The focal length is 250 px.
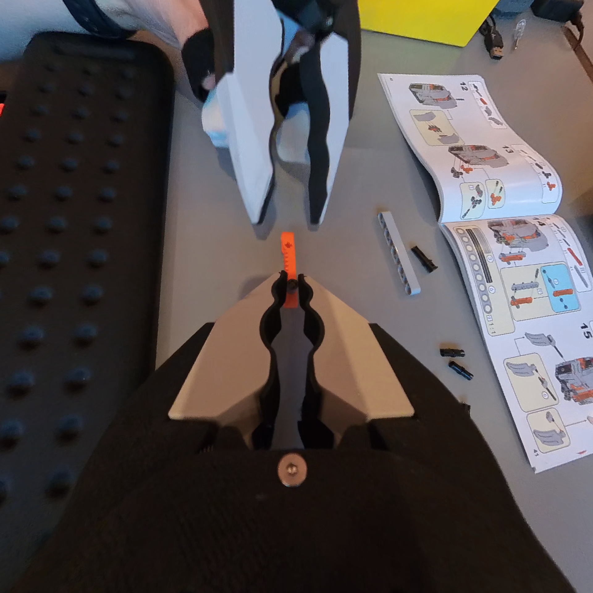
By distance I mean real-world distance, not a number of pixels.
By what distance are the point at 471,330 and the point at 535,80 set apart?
34.7 cm

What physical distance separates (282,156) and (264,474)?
199mm

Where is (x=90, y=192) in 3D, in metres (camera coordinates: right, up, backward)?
(-0.126, 0.064, -0.152)

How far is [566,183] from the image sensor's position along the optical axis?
0.832 feet

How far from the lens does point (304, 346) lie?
0.165m

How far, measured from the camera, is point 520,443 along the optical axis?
0.167 m

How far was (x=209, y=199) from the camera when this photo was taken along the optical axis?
18.7 centimetres

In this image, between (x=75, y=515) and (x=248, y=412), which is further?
(x=248, y=412)

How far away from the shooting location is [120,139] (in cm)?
16.7

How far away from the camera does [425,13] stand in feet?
0.866

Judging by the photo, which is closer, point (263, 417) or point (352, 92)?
point (263, 417)

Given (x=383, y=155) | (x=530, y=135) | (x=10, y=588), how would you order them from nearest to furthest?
(x=10, y=588) < (x=383, y=155) < (x=530, y=135)

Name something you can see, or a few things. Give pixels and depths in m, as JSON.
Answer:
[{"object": "grey table", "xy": [208, 243], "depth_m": 0.176}, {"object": "black pin", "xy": [423, 258], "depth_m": 0.194}, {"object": "black studded mat", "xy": [80, 224], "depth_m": 0.145}, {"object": "open instruction booklet", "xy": [513, 224], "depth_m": 0.216}]

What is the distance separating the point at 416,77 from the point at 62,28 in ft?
1.033

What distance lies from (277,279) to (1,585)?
0.163m

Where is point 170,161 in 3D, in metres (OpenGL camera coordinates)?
(-0.097, 0.103, -0.191)

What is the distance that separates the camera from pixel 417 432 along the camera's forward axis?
6.0cm

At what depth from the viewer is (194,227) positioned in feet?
0.584
